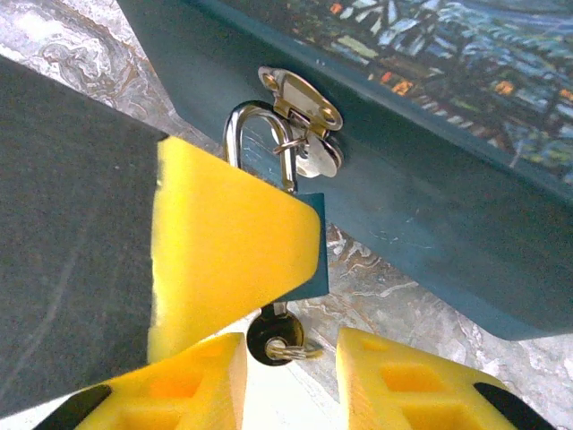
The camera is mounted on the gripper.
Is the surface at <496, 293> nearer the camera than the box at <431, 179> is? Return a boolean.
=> False
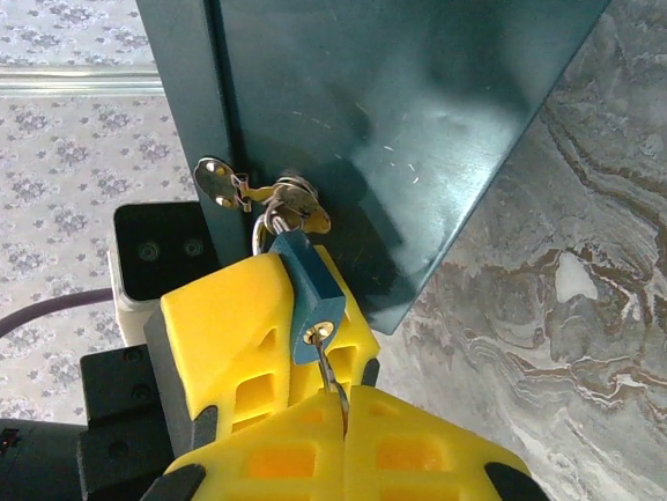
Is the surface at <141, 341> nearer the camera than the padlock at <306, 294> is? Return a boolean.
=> False
